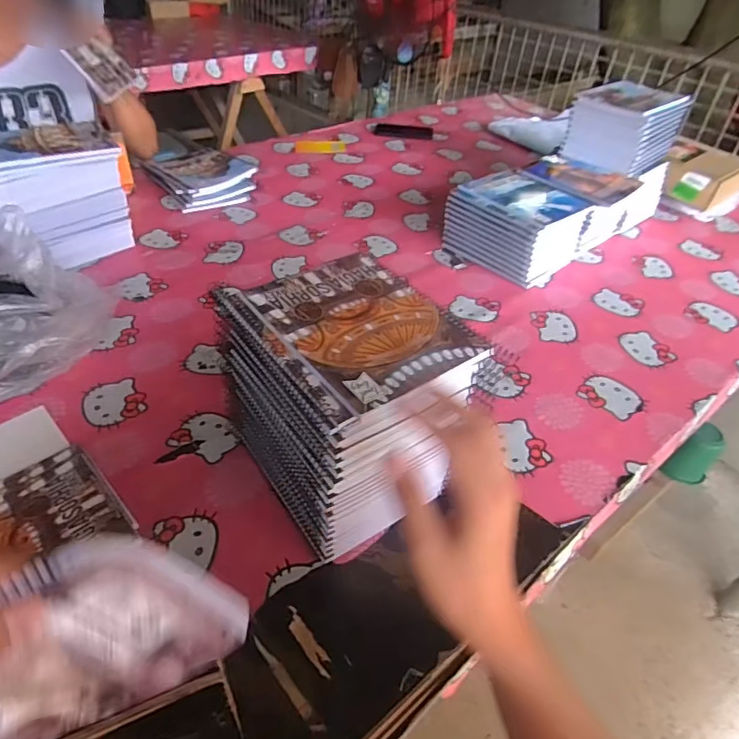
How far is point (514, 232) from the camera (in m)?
0.905
